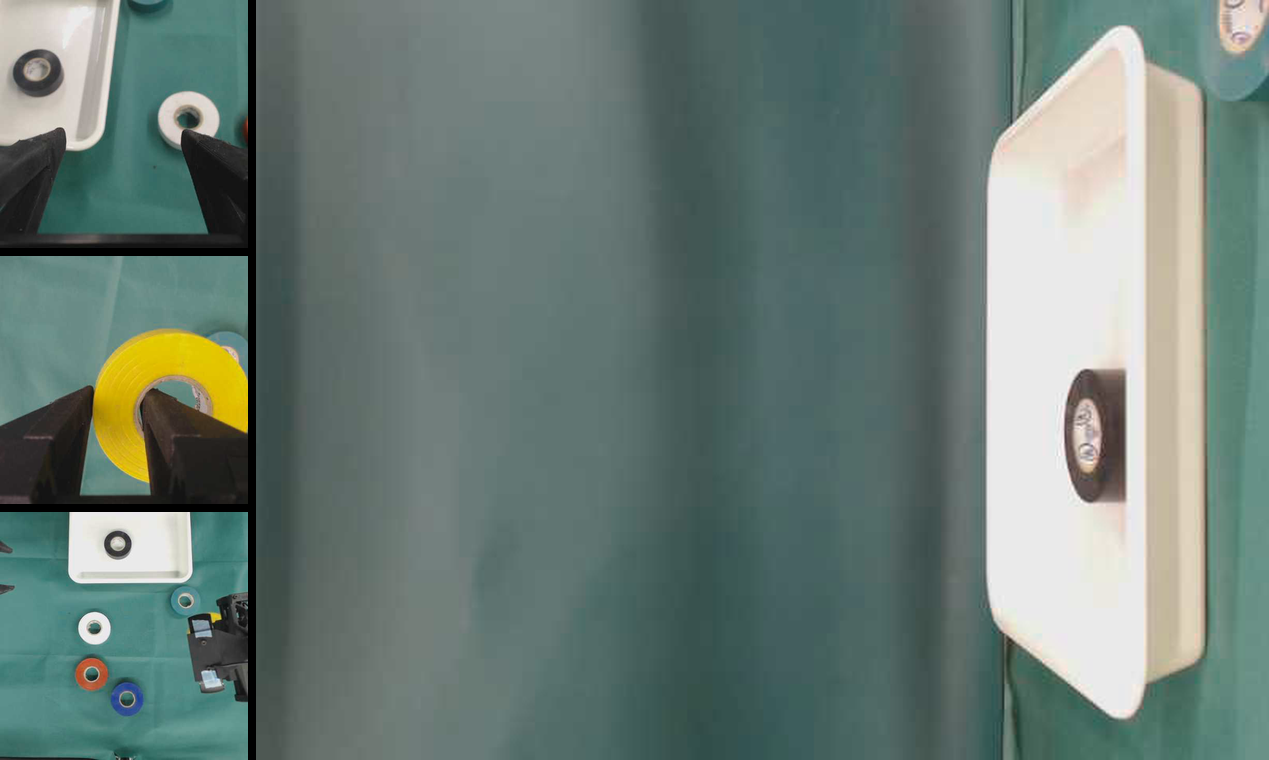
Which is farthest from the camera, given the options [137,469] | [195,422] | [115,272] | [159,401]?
[115,272]

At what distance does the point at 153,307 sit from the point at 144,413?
26.6 centimetres

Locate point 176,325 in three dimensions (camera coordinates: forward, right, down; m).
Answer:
(0.392, 0.060, -0.063)

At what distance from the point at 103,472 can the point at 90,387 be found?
0.31 metres

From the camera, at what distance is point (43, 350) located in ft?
1.25

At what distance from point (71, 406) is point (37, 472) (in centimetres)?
4.3

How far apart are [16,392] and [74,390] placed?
6.7 cm

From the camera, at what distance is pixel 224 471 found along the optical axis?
7.8 cm

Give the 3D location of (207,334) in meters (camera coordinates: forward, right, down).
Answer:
(0.396, 0.098, -0.053)

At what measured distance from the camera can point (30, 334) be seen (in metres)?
0.38

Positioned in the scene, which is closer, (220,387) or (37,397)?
(220,387)

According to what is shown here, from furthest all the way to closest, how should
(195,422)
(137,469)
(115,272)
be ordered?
(115,272) > (137,469) > (195,422)

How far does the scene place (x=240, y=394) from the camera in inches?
5.33

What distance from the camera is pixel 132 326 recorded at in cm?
38.6

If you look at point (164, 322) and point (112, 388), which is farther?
point (164, 322)

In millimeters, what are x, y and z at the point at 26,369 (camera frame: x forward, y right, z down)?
(385, -112, -12)

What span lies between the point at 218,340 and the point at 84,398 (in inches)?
11.27

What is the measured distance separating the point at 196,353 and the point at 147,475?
6.0 centimetres

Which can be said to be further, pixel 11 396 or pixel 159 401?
pixel 11 396

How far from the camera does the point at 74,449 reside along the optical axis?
0.411ft

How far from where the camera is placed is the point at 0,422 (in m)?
0.40

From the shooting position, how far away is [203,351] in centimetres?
12.9

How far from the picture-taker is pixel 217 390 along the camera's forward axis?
0.14 meters
